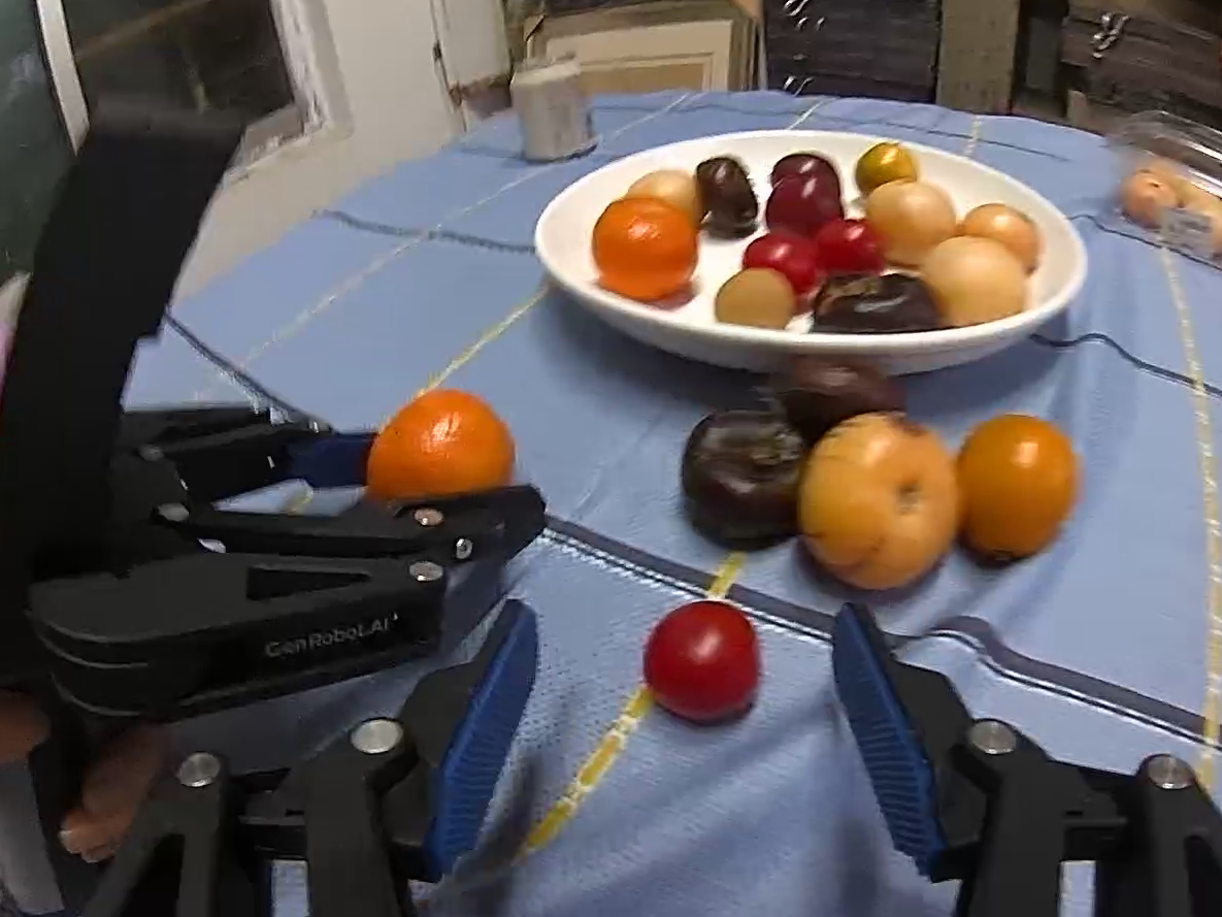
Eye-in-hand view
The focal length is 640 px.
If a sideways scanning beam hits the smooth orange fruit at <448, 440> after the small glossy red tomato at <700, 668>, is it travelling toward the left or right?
left
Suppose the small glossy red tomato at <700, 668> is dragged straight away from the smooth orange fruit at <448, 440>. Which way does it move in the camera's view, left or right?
right
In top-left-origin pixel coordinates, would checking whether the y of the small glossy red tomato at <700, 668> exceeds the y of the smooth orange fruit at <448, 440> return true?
yes
